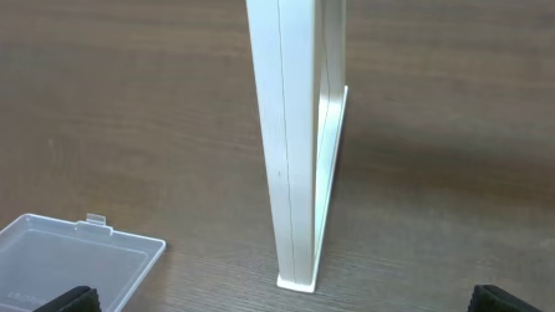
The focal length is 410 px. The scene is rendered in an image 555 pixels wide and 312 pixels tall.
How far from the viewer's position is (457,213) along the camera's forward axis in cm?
29.4

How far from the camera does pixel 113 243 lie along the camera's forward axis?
310mm

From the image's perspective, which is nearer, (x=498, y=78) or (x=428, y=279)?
(x=428, y=279)

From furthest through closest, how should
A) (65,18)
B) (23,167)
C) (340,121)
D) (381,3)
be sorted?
(65,18) → (381,3) → (23,167) → (340,121)

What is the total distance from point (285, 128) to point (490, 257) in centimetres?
20.3

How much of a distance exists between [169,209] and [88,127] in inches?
4.68

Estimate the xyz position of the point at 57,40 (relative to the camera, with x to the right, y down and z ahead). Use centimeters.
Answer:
(-22.8, -12.0, 42.8)

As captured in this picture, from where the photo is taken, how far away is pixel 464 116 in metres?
0.331

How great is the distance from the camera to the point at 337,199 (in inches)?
12.21

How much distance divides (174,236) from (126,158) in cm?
8.8

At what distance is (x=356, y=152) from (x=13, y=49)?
371 millimetres

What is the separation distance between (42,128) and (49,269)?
152 mm

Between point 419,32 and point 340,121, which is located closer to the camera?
point 340,121

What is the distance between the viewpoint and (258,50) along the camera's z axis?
0.441 feet

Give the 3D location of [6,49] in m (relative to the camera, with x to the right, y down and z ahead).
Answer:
(-0.283, -0.112, 0.431)

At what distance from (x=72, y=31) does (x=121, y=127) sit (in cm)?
14.5

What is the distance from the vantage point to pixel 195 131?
35.5 centimetres

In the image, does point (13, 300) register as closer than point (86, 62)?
Yes

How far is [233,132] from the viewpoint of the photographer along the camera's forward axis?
350mm

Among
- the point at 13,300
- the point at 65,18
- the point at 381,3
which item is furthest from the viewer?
the point at 65,18

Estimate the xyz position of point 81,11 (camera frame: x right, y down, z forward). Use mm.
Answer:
(-211, -156, 445)

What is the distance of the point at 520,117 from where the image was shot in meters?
0.325

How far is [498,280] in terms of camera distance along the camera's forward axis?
0.883 feet
